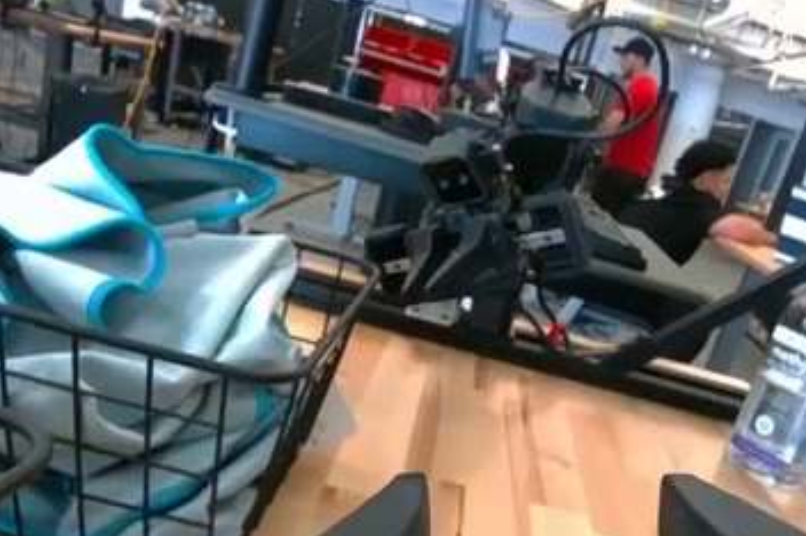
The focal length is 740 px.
lateral correction for the cloth @ (74,241): left
the cloth @ (74,241) forward distance from tips along the gripper's pointing direction: 238 mm
